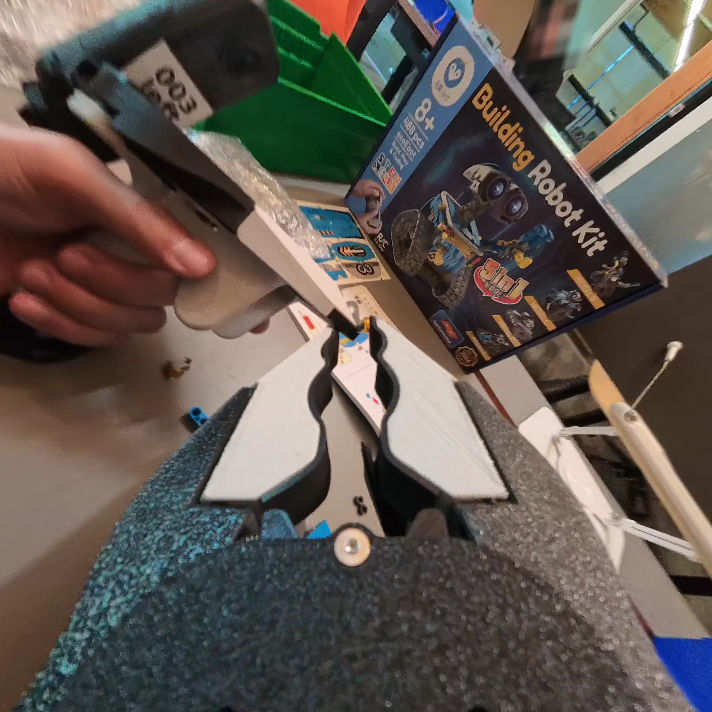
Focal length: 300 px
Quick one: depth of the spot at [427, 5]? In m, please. Roughly 1.608 metres.
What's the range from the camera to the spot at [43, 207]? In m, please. Roughly 0.119 metres.
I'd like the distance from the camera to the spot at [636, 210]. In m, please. Roughly 2.950 metres.
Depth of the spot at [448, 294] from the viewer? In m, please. Roughly 0.402 metres.
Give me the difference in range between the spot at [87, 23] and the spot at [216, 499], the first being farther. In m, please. Roughly 0.182 metres.
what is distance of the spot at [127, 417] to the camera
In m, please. Roughly 0.182 metres.
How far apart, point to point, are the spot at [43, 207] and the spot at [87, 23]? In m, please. Roughly 0.265 metres.
